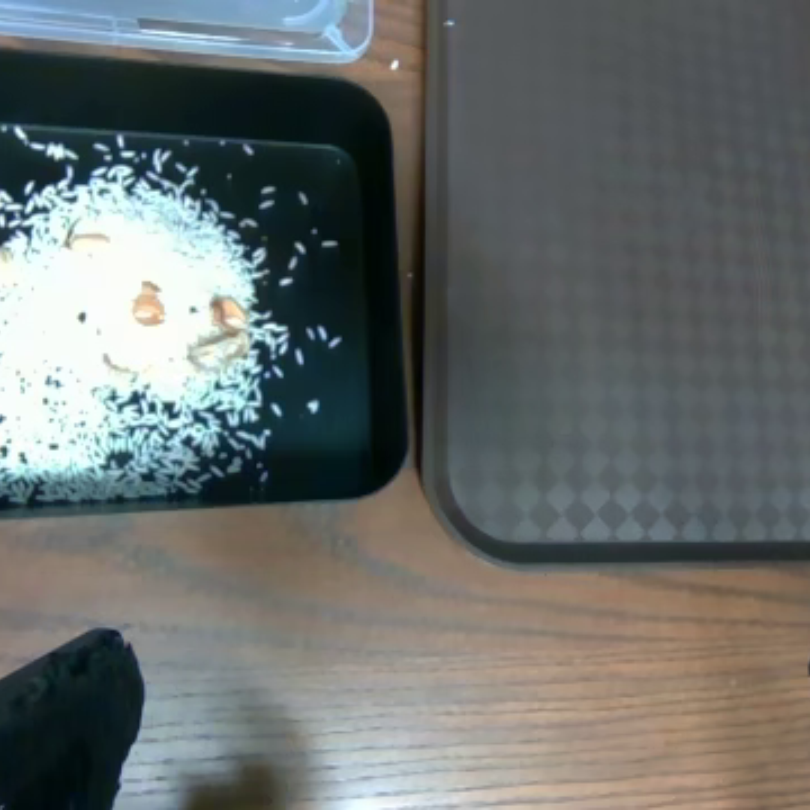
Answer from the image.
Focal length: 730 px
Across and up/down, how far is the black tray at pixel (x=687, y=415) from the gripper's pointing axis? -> Right: 11.1 centimetres, down: 9.7 centimetres
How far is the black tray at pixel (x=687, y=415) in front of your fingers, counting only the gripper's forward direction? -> 26.6 centimetres
